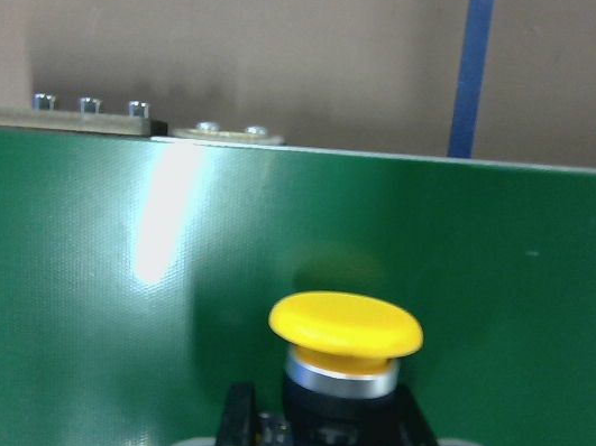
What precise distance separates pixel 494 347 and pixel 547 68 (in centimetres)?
12.2

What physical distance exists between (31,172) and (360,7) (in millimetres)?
140

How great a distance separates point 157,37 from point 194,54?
1.6cm

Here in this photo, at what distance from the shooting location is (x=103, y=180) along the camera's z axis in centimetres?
15.4

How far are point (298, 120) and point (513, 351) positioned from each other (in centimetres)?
12.0

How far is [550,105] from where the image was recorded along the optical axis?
21.9 cm

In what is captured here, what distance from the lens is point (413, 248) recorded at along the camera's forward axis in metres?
0.159

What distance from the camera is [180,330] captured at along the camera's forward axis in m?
0.162

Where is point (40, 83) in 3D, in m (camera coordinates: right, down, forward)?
(-0.107, -0.058, 0.214)

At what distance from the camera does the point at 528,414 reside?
0.167 meters

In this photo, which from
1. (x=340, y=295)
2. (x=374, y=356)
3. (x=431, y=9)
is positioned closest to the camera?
(x=374, y=356)

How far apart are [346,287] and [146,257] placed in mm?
62

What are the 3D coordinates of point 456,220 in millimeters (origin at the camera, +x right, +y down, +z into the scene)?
(48, -1, 158)

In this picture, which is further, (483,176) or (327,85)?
(327,85)

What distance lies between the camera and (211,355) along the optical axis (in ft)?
0.535

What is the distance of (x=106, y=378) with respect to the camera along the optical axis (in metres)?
0.164

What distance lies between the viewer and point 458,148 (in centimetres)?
22.1

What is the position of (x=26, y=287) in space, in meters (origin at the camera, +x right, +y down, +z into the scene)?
(-0.084, 0.020, 0.159)

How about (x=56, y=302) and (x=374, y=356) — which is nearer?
(x=374, y=356)

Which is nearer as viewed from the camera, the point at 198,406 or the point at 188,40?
the point at 198,406

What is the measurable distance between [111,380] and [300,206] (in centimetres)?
8.2

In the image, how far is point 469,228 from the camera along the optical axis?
0.519 feet

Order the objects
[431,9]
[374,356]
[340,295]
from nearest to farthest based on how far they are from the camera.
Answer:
[374,356] < [340,295] < [431,9]
